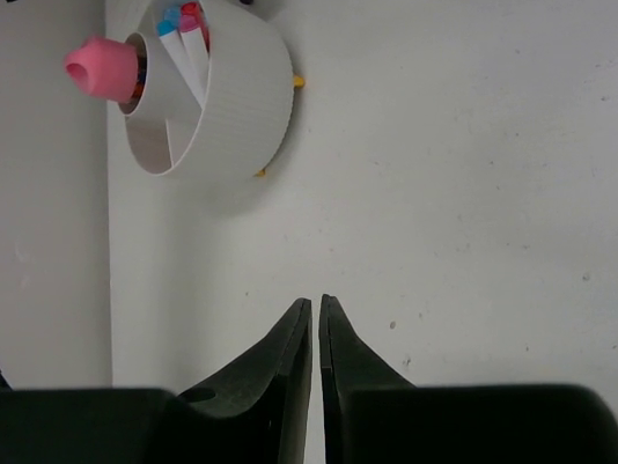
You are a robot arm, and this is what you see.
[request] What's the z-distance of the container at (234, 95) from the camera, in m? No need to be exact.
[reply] Looks like 0.34 m.
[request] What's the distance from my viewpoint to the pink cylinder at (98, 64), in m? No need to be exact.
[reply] Depth: 0.33 m.
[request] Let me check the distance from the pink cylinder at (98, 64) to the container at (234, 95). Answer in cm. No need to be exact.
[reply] Around 9 cm, point to point.
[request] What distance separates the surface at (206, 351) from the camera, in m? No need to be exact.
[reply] Depth: 0.50 m.
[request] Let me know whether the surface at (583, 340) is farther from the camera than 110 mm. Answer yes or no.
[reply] yes
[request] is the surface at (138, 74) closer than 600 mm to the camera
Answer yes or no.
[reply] yes
